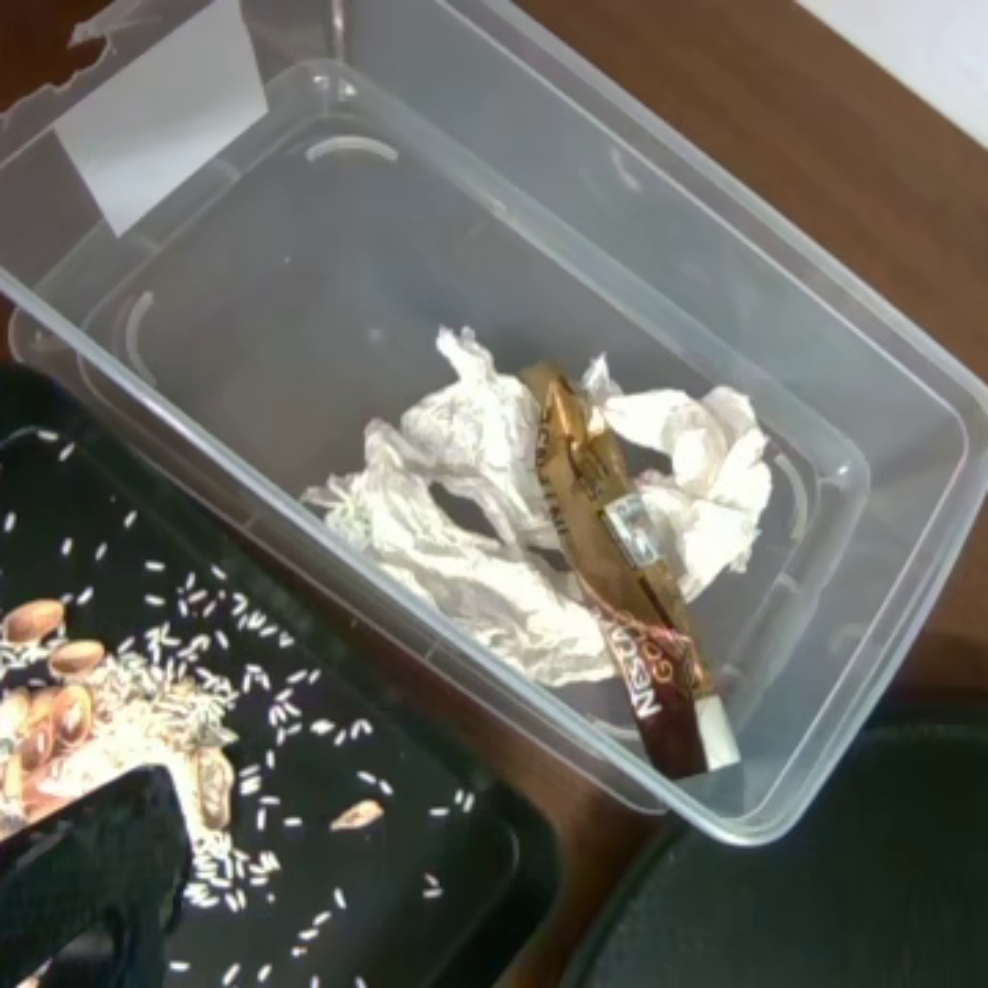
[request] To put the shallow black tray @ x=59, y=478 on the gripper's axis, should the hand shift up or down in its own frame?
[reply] Down.
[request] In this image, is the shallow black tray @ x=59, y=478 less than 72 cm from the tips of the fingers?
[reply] Yes.
